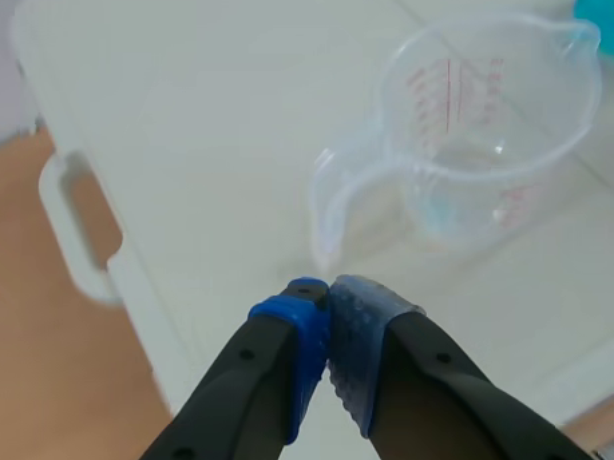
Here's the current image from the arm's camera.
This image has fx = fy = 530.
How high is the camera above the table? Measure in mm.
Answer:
506 mm
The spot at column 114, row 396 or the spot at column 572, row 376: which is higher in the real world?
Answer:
the spot at column 572, row 376
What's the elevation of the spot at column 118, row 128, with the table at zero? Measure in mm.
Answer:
231 mm
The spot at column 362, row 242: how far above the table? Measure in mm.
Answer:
232 mm
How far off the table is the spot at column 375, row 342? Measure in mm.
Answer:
404 mm
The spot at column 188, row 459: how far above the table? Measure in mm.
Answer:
438 mm
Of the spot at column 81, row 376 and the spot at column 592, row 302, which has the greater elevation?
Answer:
the spot at column 592, row 302
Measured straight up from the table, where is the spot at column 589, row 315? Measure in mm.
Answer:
232 mm
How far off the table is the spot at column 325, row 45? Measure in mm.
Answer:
230 mm
